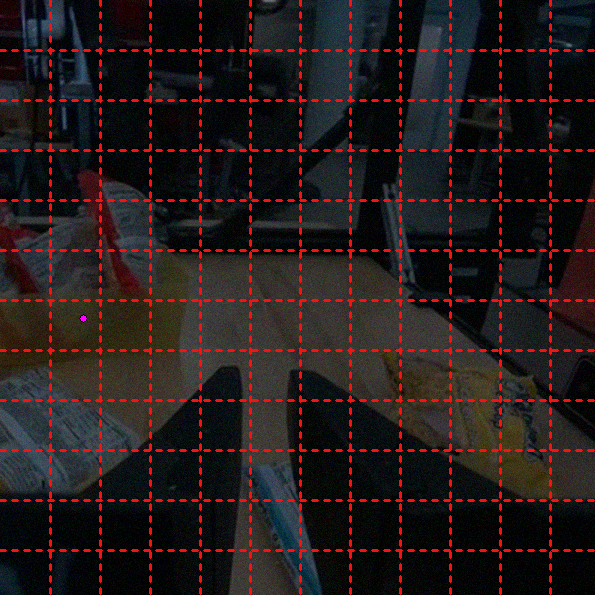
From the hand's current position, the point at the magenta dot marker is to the left.
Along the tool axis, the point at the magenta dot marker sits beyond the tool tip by 322 mm.
